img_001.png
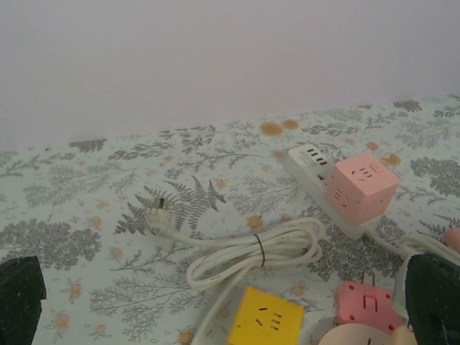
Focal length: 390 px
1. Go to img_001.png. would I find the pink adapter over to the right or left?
Right
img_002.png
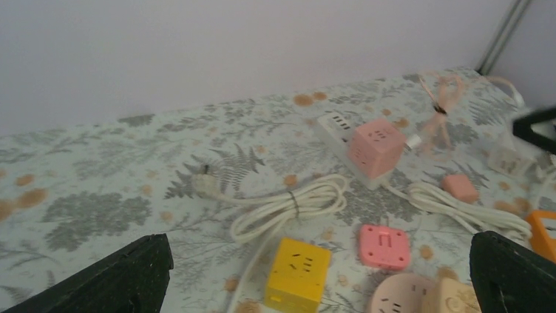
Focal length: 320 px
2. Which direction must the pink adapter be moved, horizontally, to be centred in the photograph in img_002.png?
Left
